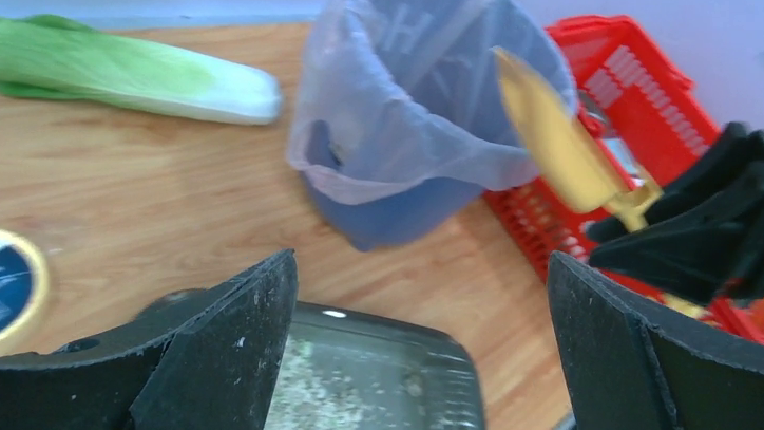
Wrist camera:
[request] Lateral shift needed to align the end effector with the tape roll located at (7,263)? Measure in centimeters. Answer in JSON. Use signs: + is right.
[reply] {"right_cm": -34.6}
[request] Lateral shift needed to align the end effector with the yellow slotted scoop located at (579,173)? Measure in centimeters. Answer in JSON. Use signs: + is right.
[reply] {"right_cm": 8.5}
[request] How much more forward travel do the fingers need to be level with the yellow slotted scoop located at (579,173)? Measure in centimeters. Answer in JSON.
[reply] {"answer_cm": 8.8}
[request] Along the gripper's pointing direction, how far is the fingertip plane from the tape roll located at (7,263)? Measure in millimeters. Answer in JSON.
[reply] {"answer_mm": 116}
